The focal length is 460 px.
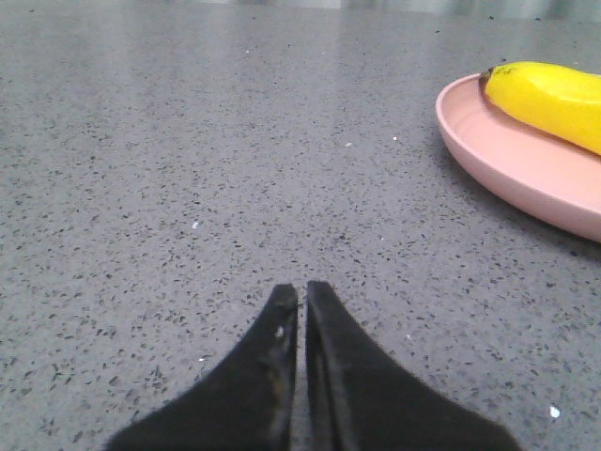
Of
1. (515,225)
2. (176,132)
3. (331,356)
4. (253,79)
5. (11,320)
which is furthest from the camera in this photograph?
(253,79)

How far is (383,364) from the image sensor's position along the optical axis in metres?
0.07

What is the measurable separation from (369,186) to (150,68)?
243mm

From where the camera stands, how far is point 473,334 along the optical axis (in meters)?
0.17

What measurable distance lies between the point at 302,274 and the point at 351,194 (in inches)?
2.65

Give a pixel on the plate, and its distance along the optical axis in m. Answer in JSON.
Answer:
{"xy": [507, 160], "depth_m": 0.277}

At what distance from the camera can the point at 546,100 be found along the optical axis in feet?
0.94

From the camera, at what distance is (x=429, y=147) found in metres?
0.29

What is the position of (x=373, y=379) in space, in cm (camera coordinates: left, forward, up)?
(-1.1, 7.0, -2.6)

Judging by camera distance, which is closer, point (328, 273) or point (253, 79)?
point (328, 273)

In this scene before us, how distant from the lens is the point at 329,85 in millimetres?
379

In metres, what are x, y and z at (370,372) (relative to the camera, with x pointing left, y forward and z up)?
(-0.011, 0.072, -0.026)

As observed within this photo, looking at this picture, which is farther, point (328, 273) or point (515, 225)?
point (515, 225)

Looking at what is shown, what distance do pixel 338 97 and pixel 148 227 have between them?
20.0 cm

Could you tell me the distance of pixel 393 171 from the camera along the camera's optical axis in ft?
0.88

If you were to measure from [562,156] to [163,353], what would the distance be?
254 mm

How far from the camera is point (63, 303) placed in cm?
17.7

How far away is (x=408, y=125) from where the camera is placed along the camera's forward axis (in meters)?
0.32
